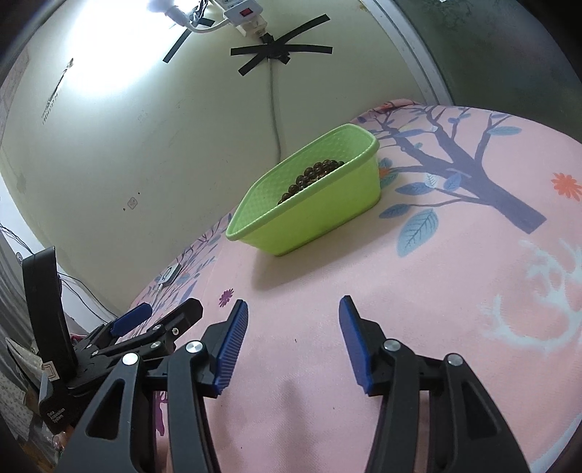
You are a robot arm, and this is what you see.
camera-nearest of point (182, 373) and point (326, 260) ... point (182, 373)
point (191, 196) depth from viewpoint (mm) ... 488
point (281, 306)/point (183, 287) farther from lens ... point (183, 287)
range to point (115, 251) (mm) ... 542
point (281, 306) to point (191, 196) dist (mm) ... 423
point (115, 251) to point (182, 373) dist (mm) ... 711
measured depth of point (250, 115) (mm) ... 400
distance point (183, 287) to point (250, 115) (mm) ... 367
